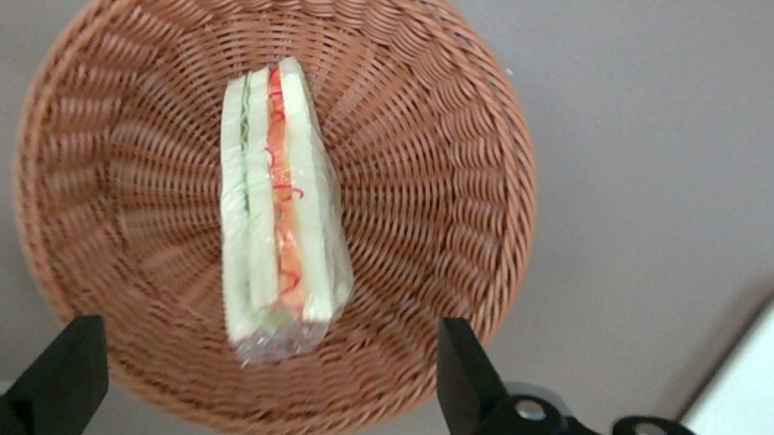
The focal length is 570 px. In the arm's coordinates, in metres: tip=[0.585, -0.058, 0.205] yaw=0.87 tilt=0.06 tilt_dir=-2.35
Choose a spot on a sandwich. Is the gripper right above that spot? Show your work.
Sandwich: pixel (274, 210)
Where the gripper would land: (304, 221)
Offset right in the picture ≈ -0.015 m
Offset up in the picture ≈ 0.004 m
Picture right, in the arm's axes = (cos(yaw), sin(yaw)) = (cos(0.87), sin(0.87)) = (0.645, 0.764)
Picture up, in the arm's axes = (-sin(yaw), cos(yaw)) = (-0.764, 0.645)
Move = offset right × picture right + offset up × picture up = -0.015 × (0.645, 0.764) + 0.004 × (-0.764, 0.645) = (-0.013, -0.009) m
Target = tip + move = (0.585, -0.058) + (-0.013, -0.009) = (0.572, -0.067) m
Length of the move = √((-0.013)² + (-0.009)²) = 0.016 m
Lined up (within 0.02 m)? 0.016 < 0.02, so yes
